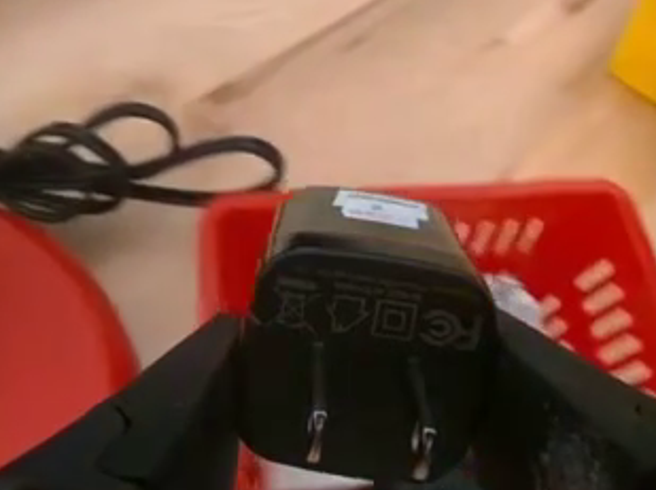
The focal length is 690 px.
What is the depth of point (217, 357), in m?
0.086
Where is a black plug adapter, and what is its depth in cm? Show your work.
Location: (368, 329)
Edge pixels: (251, 313), (493, 361)
Apparent size = sqrt((493 - 251)^2 + (361 - 313)^2) = 247 px
Physical size ≈ 3.2 cm
Distance from the camera = focal length * physical size / apparent size = 690 * 3.2 / 247 = 8.9 cm
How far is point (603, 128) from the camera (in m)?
0.264
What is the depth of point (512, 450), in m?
0.083
